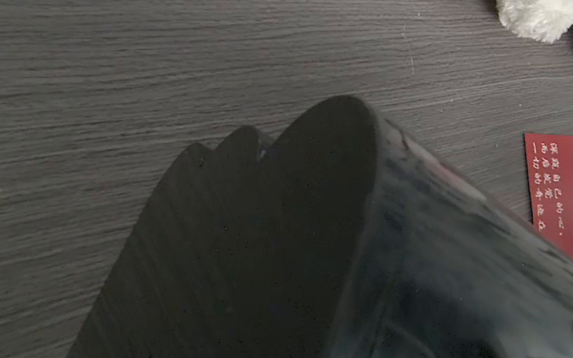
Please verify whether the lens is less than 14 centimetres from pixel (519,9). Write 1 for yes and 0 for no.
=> 0
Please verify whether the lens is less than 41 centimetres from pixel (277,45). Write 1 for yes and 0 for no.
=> 1
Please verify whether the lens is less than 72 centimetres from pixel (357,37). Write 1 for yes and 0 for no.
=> 1
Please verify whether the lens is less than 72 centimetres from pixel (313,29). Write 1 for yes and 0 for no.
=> 1
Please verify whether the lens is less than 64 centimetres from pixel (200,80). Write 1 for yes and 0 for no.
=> 1
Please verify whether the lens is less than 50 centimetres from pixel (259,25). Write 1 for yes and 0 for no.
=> 1
